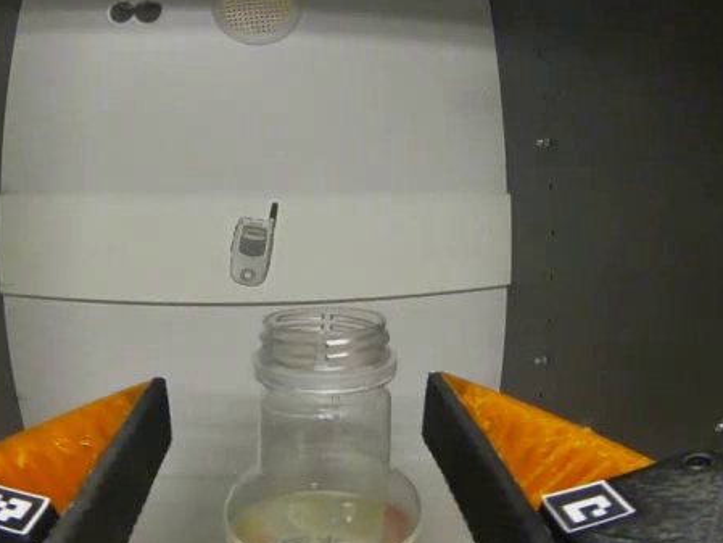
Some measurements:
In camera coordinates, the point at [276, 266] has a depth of 30.7 cm.
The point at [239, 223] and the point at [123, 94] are 11.6 cm apart.
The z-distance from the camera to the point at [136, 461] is 11.5 cm.
